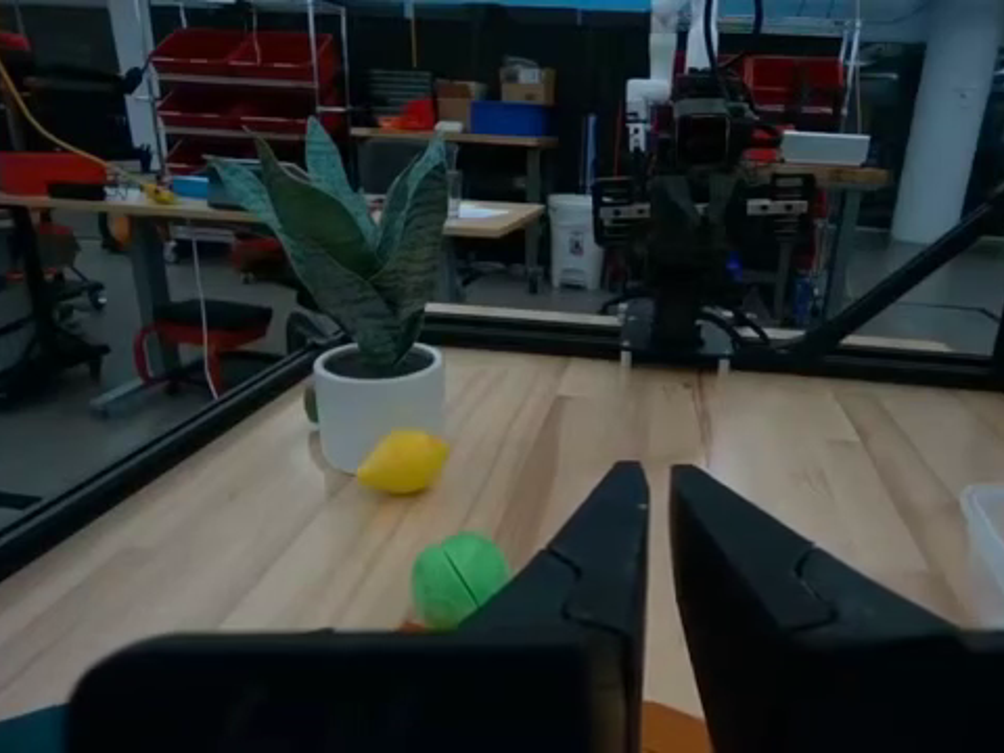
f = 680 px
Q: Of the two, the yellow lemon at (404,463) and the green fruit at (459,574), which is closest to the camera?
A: The green fruit.
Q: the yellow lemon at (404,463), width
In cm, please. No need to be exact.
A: 4 cm.
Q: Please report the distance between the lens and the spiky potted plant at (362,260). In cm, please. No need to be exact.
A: 44 cm.
